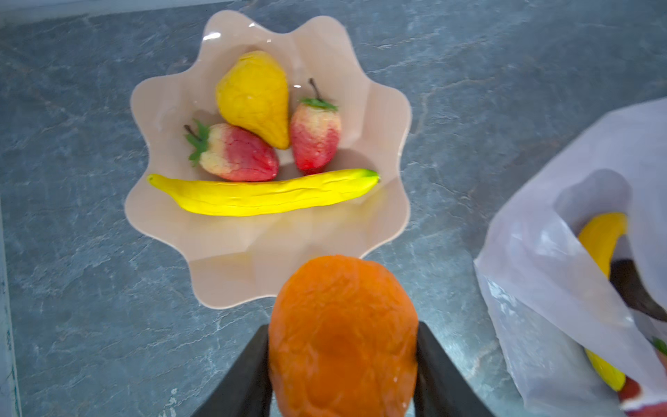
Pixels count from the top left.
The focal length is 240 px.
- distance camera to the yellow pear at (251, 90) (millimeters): 193
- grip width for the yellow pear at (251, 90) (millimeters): 61
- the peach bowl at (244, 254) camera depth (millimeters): 237
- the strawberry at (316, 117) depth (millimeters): 216
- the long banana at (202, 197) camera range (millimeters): 211
